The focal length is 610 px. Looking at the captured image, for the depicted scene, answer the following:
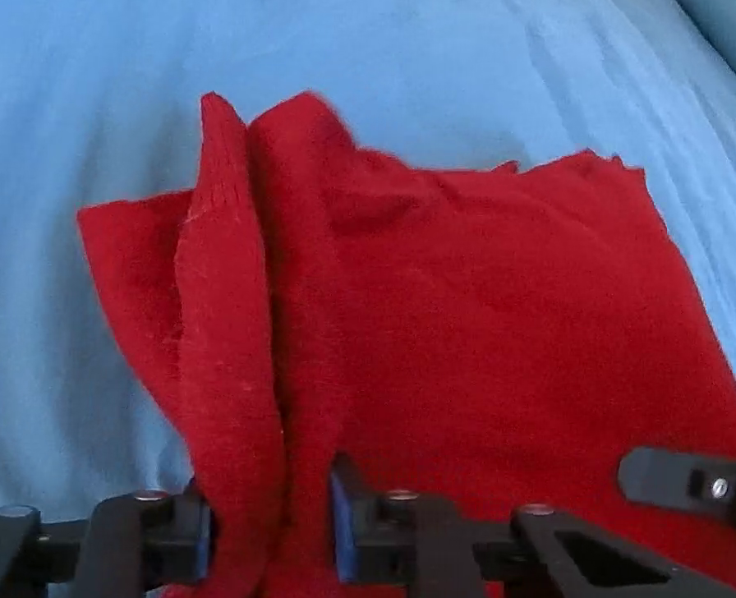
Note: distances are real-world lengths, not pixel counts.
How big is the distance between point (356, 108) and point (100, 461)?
0.688 feet

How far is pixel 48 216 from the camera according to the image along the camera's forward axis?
0.632ft

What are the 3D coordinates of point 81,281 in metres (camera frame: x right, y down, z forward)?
(-0.093, -0.007, 0.185)

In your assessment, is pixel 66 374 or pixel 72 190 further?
pixel 72 190

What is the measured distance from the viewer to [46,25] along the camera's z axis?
24.4 cm

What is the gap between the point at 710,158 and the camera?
0.490 metres

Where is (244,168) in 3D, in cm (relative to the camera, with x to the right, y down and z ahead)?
(-3.6, -3.9, 17.8)

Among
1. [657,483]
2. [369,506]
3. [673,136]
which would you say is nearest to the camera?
[369,506]

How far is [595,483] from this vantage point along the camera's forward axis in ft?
0.633

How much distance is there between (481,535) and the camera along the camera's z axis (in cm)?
9.3

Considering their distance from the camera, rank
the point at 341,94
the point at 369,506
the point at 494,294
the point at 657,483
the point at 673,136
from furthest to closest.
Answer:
the point at 673,136
the point at 341,94
the point at 494,294
the point at 657,483
the point at 369,506

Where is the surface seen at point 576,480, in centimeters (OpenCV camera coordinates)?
(7.1, 5.9, 19.1)

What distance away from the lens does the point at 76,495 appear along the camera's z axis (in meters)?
0.150

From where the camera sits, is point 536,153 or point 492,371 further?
point 536,153

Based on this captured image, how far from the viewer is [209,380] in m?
0.134

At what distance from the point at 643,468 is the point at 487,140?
20.5 centimetres

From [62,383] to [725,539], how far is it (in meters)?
0.229

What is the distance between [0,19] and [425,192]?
8.53 inches

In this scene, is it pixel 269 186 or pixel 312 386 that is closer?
pixel 312 386

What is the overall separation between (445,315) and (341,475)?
0.299 ft

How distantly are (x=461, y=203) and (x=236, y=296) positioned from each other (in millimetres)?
119

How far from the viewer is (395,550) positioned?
0.096 m

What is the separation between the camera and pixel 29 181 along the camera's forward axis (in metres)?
0.196
